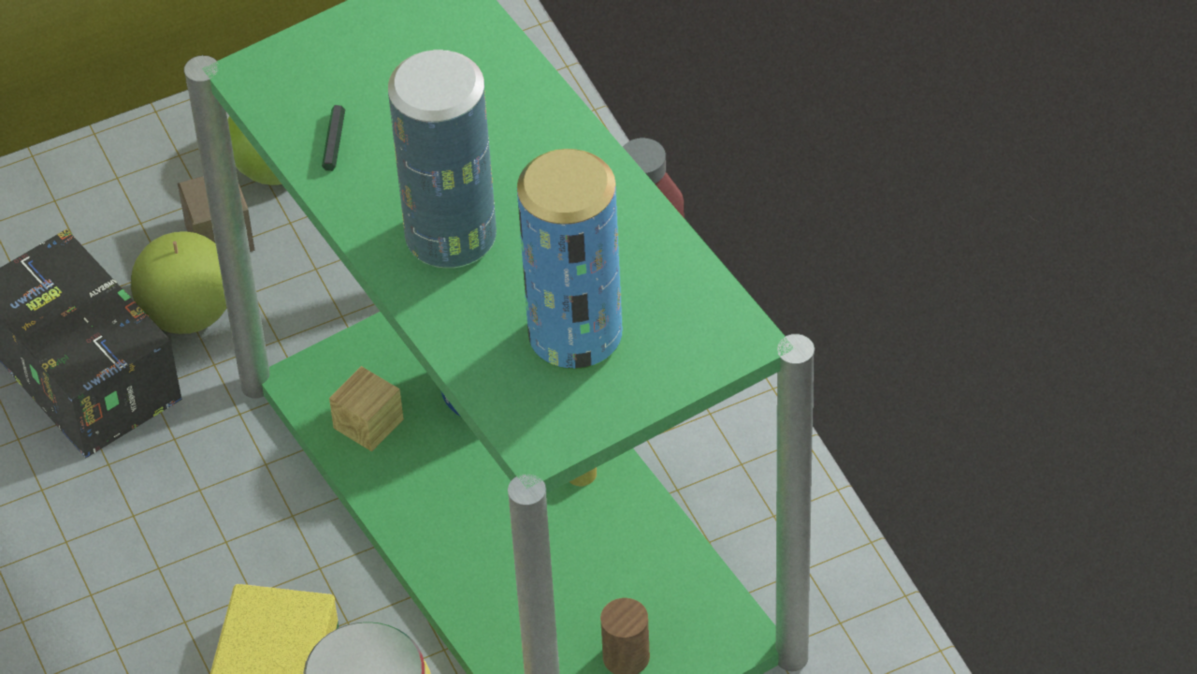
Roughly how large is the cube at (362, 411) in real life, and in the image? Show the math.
Physical span ≈ 4.5 cm
Edges: (343, 432), (389, 384)
Span in the image = √((389 - 343)² + (432 - 384)²) = 66 px
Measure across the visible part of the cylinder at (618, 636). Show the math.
Physical span ≈ 2.9 cm
Edges: (601, 637), (648, 635)
Span in the image = √((648 - 601)² + (637 - 635)²) = 47 px
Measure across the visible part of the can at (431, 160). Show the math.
Physical span ≈ 5.2 cm
Edges: (397, 163), (489, 155)
Span in the image = √((489 - 397)² + (163 - 155)²) = 92 px
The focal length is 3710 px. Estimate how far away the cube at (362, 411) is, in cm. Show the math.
Depth = focal length × physical span / span in the image = 3710 × 4.5 / 66 = 253.0 cm
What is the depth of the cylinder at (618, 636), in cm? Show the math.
Depth = focal length × physical span / span in the image = 3710 × 2.9 / 47 = 228.9 cm
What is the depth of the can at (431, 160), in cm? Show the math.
Depth = focal length × physical span / span in the image = 3710 × 5.2 / 92 = 209.7 cm
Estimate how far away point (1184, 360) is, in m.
3.47
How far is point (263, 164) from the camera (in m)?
2.55
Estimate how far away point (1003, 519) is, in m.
3.36
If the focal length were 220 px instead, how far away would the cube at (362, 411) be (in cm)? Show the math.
Depth = focal length × physical span / span in the image = 220 × 4.5 / 66 = 15.0 cm
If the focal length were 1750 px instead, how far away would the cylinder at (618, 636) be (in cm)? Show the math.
Depth = focal length × physical span / span in the image = 1750 × 2.9 / 47 = 108.0 cm
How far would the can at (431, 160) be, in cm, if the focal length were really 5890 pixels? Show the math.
Depth = focal length × physical span / span in the image = 5890 × 5.2 / 92 = 332.9 cm
